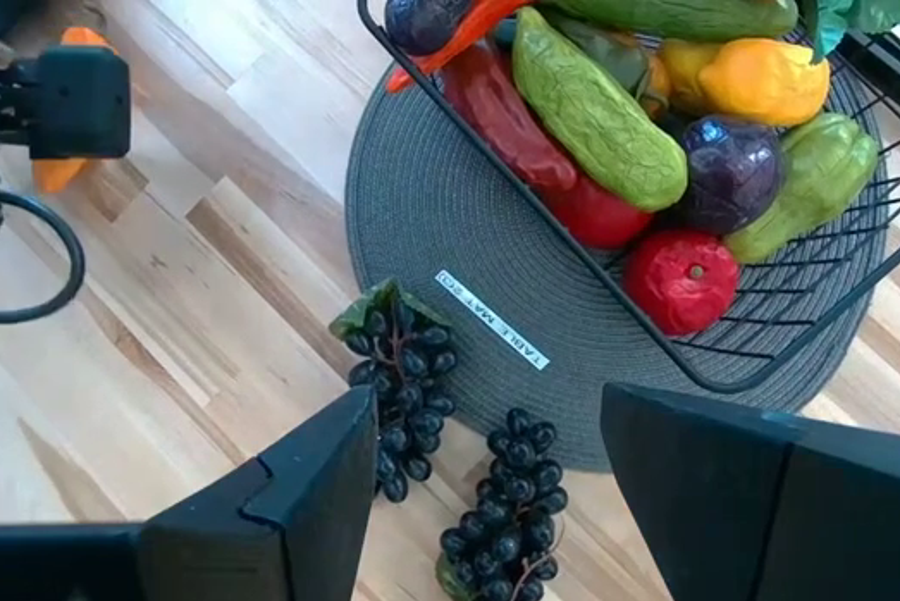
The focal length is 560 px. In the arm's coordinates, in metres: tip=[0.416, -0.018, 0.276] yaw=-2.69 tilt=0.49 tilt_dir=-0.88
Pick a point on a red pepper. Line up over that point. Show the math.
Red pepper: pixel (501, 119)
Spot straight below the gripper: (508, 384)
Gap right in the picture ≈ -0.001 m
Gap up in the picture ≈ 0.147 m
Picture right, in the arm's axes = (cos(yaw), sin(yaw)) = (cos(-2.69), sin(-2.69)) = (-0.900, -0.436)
Picture up, in the arm's axes = (-sin(yaw), cos(yaw)) = (0.436, -0.900)
Move = gap right × picture right + gap up × picture up = -0.001 × (-0.900, -0.436) + 0.147 × (0.436, -0.900) = (0.065, -0.132) m
Target = tip + move = (0.416, -0.018) + (0.065, -0.132) = (0.481, -0.150) m
Length of the move = √(0.065² + (-0.132)²) = 0.147 m
Lined up already (within 0.02 m)? 0.147 ≥ 0.02, so no
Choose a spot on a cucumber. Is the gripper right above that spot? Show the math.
Cucumber: pixel (594, 104)
Spot straight below the gripper: (508, 384)
Gap right in the picture ≈ 0.047 m
Gap up in the picture ≈ 0.146 m
Picture right, in the arm's axes = (cos(yaw), sin(yaw)) = (cos(-2.69), sin(-2.69)) = (-0.900, -0.436)
Picture up, in the arm's axes = (-sin(yaw), cos(yaw)) = (0.436, -0.900)
Move = gap right × picture right + gap up × picture up = 0.047 × (-0.900, -0.436) + 0.146 × (0.436, -0.900) = (0.021, -0.152) m
Target = tip + move = (0.416, -0.018) + (0.021, -0.152) = (0.437, -0.170) m
Length of the move = √(0.021² + (-0.152)²) = 0.153 m
Lined up (within 0.02 m)? 0.153 ≥ 0.02, so no
